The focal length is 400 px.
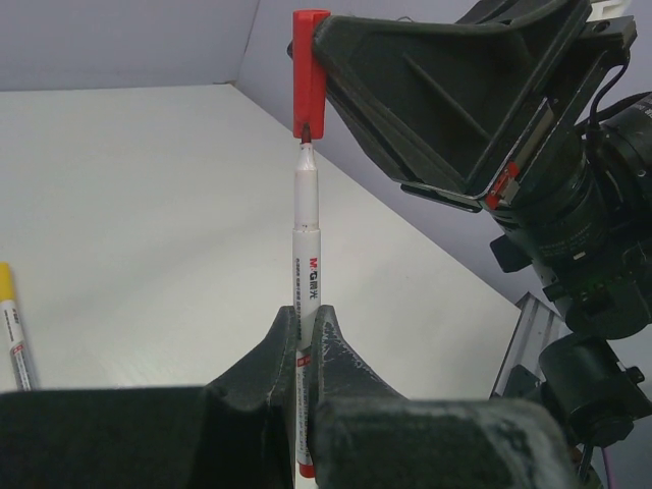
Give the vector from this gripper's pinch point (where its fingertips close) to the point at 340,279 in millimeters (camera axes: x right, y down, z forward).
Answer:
(21, 16, 366)

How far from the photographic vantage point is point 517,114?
0.159 metres

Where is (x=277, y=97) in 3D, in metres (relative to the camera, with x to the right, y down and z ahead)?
(-0.111, -0.313, 0.820)

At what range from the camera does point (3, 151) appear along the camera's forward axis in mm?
437

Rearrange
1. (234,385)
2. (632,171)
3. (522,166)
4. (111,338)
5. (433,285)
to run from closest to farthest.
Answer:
(234,385), (522,166), (632,171), (111,338), (433,285)

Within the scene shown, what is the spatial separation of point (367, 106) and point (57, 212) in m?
0.400

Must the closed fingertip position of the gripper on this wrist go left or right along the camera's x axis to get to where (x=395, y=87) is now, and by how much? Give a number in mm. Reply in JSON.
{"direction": "right", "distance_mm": 31}

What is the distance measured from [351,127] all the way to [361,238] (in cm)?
44.5

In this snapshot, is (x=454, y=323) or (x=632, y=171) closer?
(x=632, y=171)

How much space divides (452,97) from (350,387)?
4.89 inches

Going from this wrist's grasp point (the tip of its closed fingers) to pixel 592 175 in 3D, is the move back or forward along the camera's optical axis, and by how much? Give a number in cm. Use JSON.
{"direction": "forward", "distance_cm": 6.7}

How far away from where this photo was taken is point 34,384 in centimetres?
28.5

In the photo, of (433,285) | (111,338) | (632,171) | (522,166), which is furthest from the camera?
(433,285)

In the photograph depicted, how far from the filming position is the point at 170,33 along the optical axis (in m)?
0.684

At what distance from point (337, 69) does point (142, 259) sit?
34.7 cm

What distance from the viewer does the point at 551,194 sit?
0.650ft

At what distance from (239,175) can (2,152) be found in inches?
10.96

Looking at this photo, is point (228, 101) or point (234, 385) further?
point (228, 101)

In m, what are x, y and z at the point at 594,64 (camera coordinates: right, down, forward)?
(0.109, -0.076, 0.162)

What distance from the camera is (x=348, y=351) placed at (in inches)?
3.96

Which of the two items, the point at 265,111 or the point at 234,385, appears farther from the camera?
the point at 265,111

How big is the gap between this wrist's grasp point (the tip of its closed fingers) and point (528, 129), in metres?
0.112

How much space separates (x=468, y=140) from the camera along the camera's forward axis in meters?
0.159

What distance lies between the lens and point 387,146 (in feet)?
0.524

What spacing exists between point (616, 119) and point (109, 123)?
591 mm

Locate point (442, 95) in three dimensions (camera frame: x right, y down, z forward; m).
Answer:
(0.042, -0.058, 0.150)

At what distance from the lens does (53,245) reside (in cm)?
37.5
